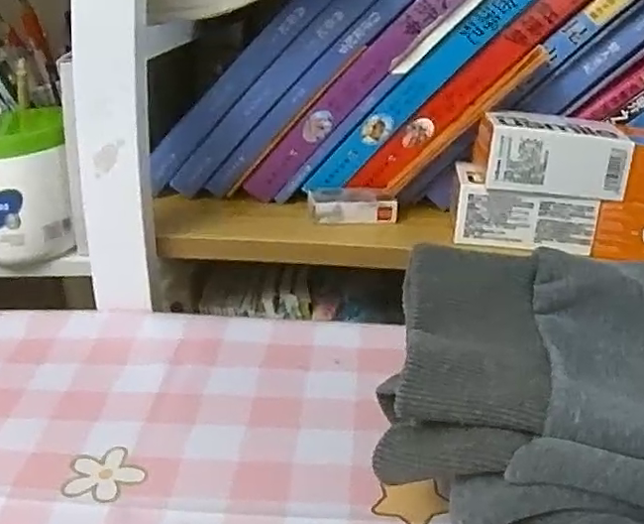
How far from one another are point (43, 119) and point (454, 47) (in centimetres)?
29.2

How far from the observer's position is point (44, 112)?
0.528m

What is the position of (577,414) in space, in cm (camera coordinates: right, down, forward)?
(8.3, 4.9, 22.8)

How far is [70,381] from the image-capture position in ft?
1.259

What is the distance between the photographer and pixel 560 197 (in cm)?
43.2

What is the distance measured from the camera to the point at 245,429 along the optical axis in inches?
13.57

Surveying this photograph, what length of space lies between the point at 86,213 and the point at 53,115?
134mm

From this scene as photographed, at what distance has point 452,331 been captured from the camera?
0.273 meters

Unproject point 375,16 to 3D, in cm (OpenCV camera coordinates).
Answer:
(2.8, -16.0, 46.2)

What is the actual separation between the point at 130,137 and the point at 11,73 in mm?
230

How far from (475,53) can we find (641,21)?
0.112 m

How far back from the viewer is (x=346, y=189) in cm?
49.9

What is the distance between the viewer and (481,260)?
0.295 metres

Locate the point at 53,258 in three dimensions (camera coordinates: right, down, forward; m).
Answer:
(-0.200, -0.010, 0.528)

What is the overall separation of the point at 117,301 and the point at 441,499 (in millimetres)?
250

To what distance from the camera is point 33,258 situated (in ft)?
1.699

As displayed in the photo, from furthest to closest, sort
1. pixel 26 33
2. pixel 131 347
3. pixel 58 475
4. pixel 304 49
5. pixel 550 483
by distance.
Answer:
pixel 26 33 → pixel 304 49 → pixel 131 347 → pixel 58 475 → pixel 550 483

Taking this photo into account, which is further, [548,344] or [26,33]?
[26,33]

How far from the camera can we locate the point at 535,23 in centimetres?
44.9

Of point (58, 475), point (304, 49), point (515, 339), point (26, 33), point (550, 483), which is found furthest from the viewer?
point (26, 33)

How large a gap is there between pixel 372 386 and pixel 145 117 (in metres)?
0.202

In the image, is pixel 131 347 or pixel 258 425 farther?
pixel 131 347
